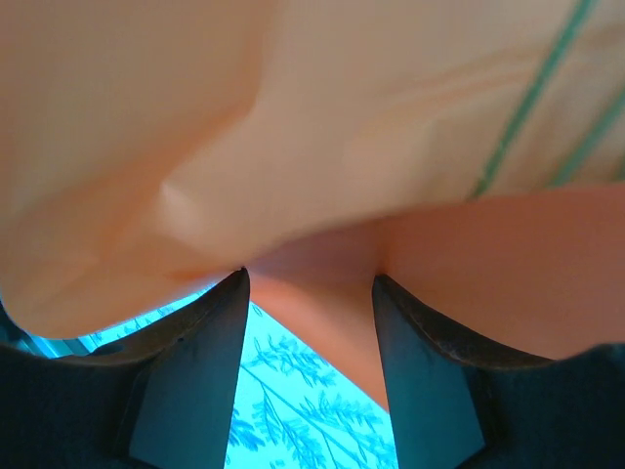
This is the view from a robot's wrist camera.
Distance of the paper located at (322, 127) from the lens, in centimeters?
~16.8 cm

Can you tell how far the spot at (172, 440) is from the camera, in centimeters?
~7.2 cm

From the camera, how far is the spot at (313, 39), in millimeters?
~165 mm

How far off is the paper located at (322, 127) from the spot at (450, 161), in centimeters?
~5.6 cm

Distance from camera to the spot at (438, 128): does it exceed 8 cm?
yes

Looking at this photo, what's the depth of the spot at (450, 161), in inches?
~5.9 in

